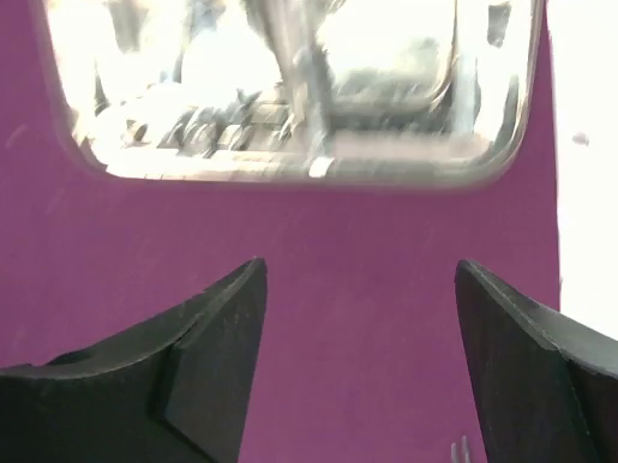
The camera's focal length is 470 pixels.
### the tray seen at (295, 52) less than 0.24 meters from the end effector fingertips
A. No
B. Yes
B.

